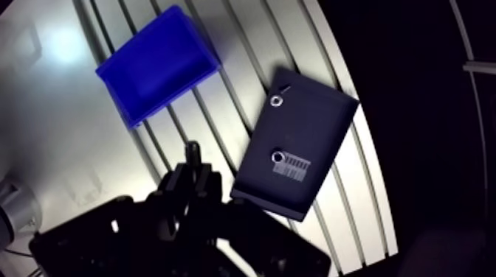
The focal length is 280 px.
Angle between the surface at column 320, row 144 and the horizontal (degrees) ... 2
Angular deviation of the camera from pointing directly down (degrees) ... 15
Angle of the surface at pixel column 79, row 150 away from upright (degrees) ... 90
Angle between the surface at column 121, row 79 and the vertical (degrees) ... 29
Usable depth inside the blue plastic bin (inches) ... 2.7
